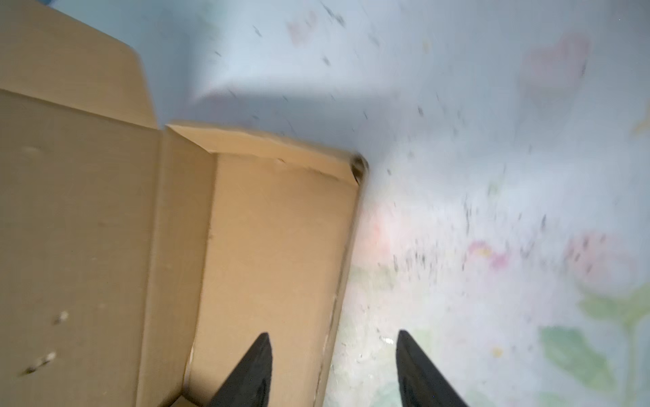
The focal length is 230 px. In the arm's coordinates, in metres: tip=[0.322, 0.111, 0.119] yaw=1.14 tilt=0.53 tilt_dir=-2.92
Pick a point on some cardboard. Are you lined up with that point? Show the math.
Cardboard: pixel (177, 236)
Going straight down, the gripper lands at: (371, 269)
Gap right in the picture ≈ -0.173 m
Gap up in the picture ≈ 0.024 m
Picture right, in the arm's axes = (cos(yaw), sin(yaw)) = (cos(1.14), sin(1.14)) = (0.418, 0.909)
Picture up, in the arm's axes = (-sin(yaw), cos(yaw)) = (-0.909, 0.418)
Move = gap right × picture right + gap up × picture up = -0.173 × (0.418, 0.909) + 0.024 × (-0.909, 0.418) = (-0.094, -0.147) m
Target = tip + move = (0.322, 0.111) + (-0.094, -0.147) = (0.228, -0.036) m
Distance to move = √((-0.094)² + (-0.147)²) = 0.174 m
Lined up (within 0.02 m)? 0.174 ≥ 0.02, so no
